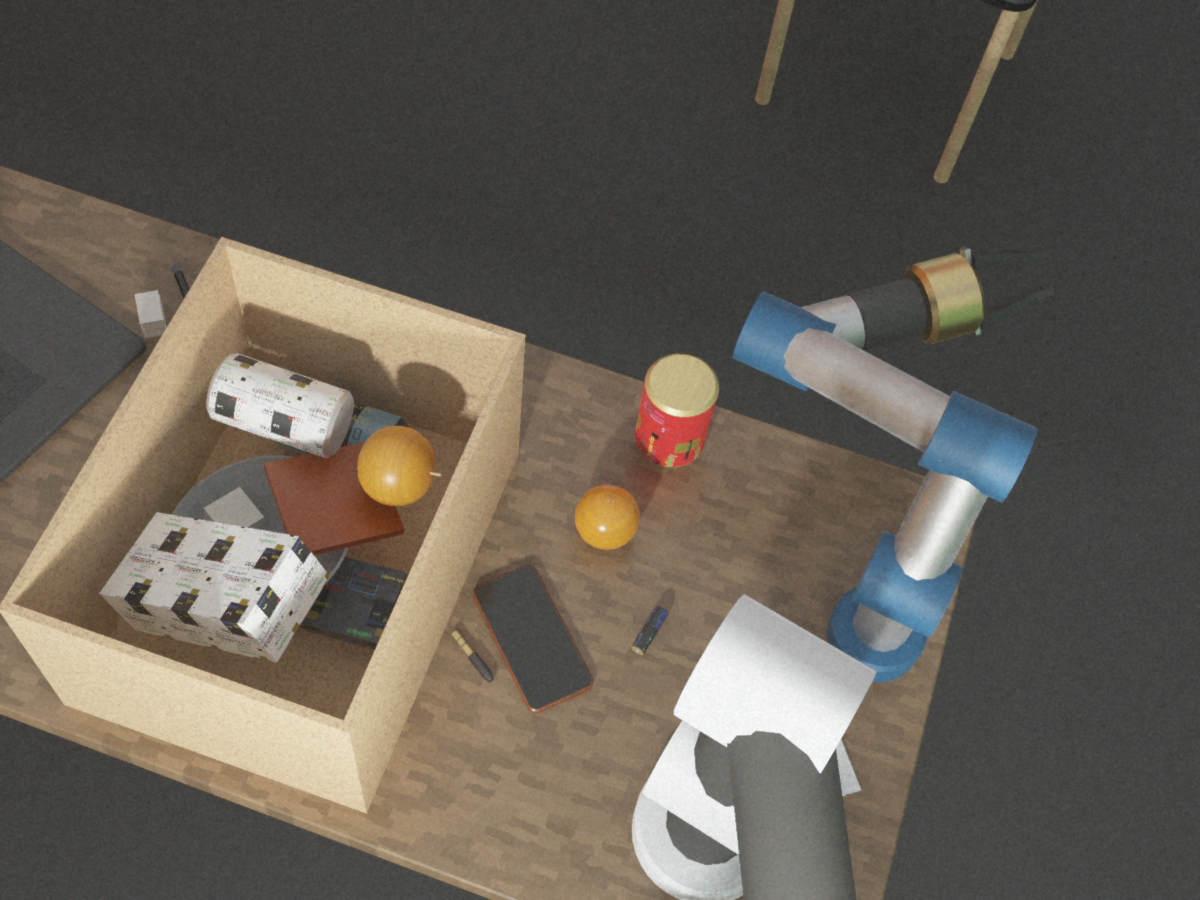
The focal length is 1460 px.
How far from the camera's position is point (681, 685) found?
1404mm

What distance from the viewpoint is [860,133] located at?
111.93 inches

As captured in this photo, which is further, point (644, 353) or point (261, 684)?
point (644, 353)

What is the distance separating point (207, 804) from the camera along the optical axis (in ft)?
6.887

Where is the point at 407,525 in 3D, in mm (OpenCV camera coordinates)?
(-193, 76, 1463)

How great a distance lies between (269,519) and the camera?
55.69 inches

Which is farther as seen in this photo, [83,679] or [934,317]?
[934,317]

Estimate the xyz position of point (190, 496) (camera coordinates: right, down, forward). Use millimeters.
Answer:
(-389, 44, 1387)

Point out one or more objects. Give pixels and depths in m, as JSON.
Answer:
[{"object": "box", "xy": [356, 603], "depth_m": 1.367}]

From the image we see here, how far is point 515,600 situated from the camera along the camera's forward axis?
1425 millimetres

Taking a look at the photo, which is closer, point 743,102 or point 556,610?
point 556,610

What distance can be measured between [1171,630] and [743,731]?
158.6cm

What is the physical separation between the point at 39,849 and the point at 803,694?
1.460m

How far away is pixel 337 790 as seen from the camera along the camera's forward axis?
128.5 centimetres

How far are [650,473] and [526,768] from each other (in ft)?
1.115

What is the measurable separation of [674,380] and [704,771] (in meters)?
0.451

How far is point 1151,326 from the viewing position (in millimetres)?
2662

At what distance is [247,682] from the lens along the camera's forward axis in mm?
1369
